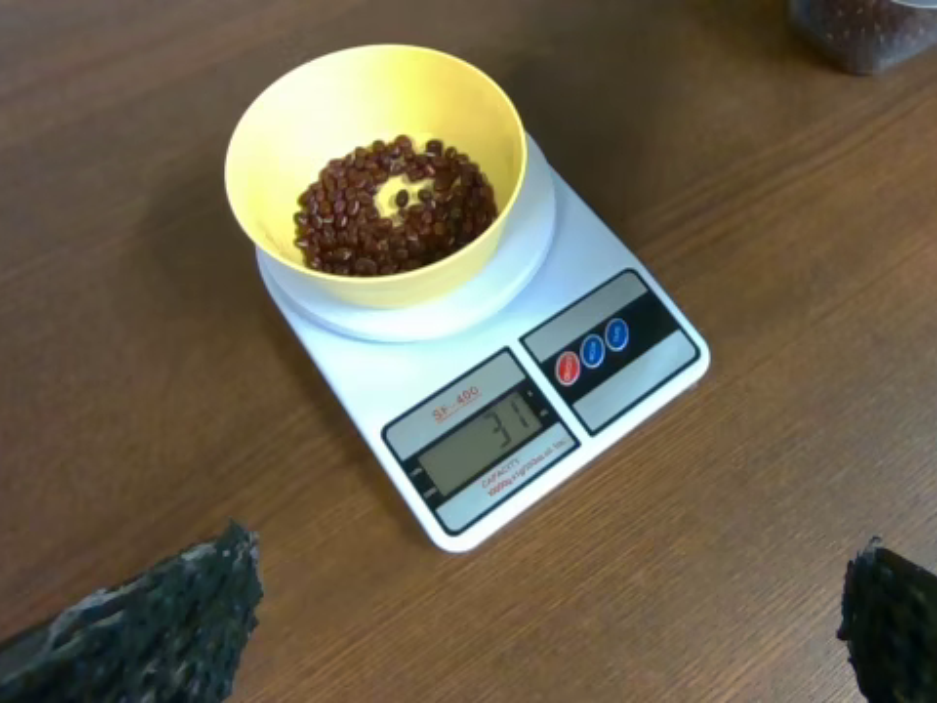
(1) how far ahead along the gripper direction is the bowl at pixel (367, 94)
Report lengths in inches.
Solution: About 9.5 inches
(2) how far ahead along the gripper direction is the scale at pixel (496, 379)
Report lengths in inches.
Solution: About 7.1 inches
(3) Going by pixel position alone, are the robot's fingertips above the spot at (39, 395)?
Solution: No
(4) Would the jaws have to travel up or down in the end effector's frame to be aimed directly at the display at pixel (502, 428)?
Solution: Down
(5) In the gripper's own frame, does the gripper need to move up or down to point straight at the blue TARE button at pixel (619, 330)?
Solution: Down
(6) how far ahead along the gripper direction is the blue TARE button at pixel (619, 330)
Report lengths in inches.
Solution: About 8.0 inches
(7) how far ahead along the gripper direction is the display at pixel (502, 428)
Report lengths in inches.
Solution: About 6.5 inches
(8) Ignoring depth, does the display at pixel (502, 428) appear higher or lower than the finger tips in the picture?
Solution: Higher
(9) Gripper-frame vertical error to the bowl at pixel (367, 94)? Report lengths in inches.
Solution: Up: 2.0 inches
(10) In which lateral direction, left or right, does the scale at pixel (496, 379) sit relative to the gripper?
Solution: Left
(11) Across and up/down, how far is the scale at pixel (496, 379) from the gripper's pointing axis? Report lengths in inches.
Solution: Left: 1.1 inches, then down: 2.5 inches
